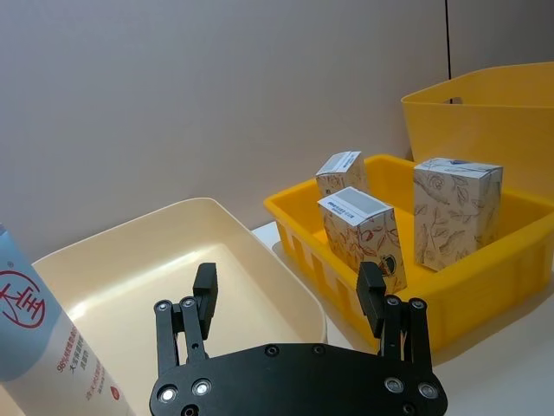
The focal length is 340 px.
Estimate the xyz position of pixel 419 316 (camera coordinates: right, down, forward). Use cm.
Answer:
(6.3, 4.7, 14.9)

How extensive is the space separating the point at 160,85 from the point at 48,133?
0.450ft

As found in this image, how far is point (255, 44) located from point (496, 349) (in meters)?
0.410

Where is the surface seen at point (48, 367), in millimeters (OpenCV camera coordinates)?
(-129, 90, 191)

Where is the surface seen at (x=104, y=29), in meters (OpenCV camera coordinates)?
(-0.189, -0.199, 0.371)

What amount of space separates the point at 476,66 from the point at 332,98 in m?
0.282

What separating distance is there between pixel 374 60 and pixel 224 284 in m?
0.386

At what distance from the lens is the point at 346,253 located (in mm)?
282

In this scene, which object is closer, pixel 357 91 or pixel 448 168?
pixel 448 168

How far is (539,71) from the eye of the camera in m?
0.497

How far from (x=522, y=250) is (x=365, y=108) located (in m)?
0.350

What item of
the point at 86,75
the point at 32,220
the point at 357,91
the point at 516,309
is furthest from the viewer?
the point at 357,91

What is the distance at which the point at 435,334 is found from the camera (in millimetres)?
243

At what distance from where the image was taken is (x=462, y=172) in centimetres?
27.0

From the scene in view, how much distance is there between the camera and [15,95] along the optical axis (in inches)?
14.28

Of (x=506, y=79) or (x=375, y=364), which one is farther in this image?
(x=506, y=79)

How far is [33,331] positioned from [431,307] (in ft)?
0.803

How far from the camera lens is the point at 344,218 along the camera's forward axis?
262mm

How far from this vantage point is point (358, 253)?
0.855 ft

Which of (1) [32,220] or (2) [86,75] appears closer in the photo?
(2) [86,75]

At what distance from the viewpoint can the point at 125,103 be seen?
1.320ft

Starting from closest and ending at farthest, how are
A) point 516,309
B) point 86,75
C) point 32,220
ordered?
point 516,309 → point 86,75 → point 32,220

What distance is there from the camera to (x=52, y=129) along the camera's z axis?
385 millimetres
